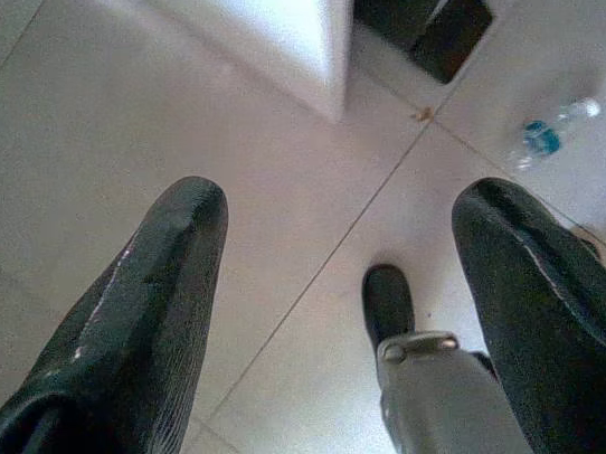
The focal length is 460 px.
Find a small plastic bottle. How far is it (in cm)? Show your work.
Pixel: (543, 138)
Opposite edges: (509, 158), (596, 100)
Apparent size = sqrt((596 - 509)^2 + (158 - 100)^2) = 105 px
Actual size ≈ 14.0 cm
Distance = focal length * actual size / apparent size = 460 * 14.0 / 105 = 61.3 cm
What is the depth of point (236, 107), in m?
0.671
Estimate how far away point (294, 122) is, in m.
0.664
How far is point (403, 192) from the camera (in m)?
0.656
